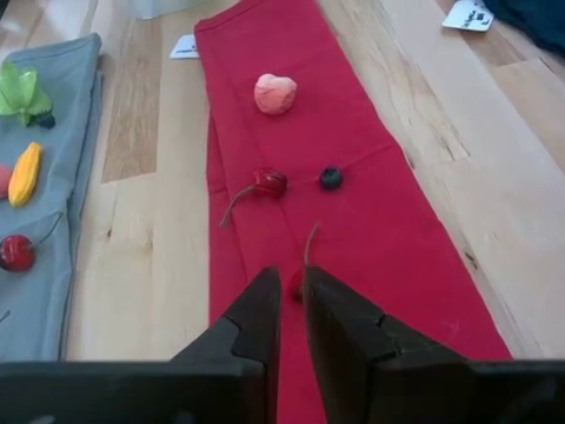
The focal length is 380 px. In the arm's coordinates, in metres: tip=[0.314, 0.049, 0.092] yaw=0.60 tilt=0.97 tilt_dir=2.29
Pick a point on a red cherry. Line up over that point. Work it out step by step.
Red cherry: pixel (15, 252)
Where the gripper would land: (311, 365)
Offset right in the picture ≈ -0.188 m
Offset up in the picture ≈ 0.073 m
Picture right, in the arm's axes = (cos(yaw), sin(yaw)) = (cos(0.60), sin(0.60)) = (0.825, 0.565)
Picture up, in the arm's axes = (-sin(yaw), cos(yaw)) = (-0.565, 0.825)
Move = offset right × picture right + offset up × picture up = -0.188 × (0.825, 0.565) + 0.073 × (-0.565, 0.825) = (-0.196, -0.046) m
New position = tip + move = (0.314, 0.049) + (-0.196, -0.046) = (0.118, 0.003) m
Distance to move = √((-0.196)² + (-0.046)²) = 0.201 m
Already lined up (within 0.02 m)? 0.201 ≥ 0.02, so no
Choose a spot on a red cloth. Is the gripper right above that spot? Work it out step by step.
Red cloth: pixel (383, 246)
Where the gripper would land: (311, 365)
Offset right in the picture ≈ 0.046 m
Offset up in the picture ≈ 0.060 m
Picture right, in the arm's axes = (cos(yaw), sin(yaw)) = (cos(0.60), sin(0.60)) = (0.825, 0.565)
Picture up, in the arm's axes = (-sin(yaw), cos(yaw)) = (-0.565, 0.825)
Move = offset right × picture right + offset up × picture up = 0.046 × (0.825, 0.565) + 0.060 × (-0.565, 0.825) = (0.004, 0.075) m
New position = tip + move = (0.314, 0.049) + (0.004, 0.075) = (0.318, 0.124) m
Distance to move = √(0.004² + 0.075²) = 0.075 m
Lined up (within 0.02 m)? 0.075 ≥ 0.02, so no
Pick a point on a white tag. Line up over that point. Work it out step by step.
White tag: pixel (471, 18)
Where the gripper would land: (311, 365)
Offset right in the picture ≈ 0.158 m
Offset up in the picture ≈ 0.272 m
Picture right, in the arm's axes = (cos(yaw), sin(yaw)) = (cos(0.60), sin(0.60)) = (0.825, 0.565)
Picture up, in the arm's axes = (-sin(yaw), cos(yaw)) = (-0.565, 0.825)
Move = offset right × picture right + offset up × picture up = 0.158 × (0.825, 0.565) + 0.272 × (-0.565, 0.825) = (-0.023, 0.314) m
New position = tip + move = (0.314, 0.049) + (-0.023, 0.314) = (0.291, 0.363) m
Distance to move = √((-0.023)² + 0.314²) = 0.315 m
Already lined up (within 0.02 m)? 0.315 ≥ 0.02, so no
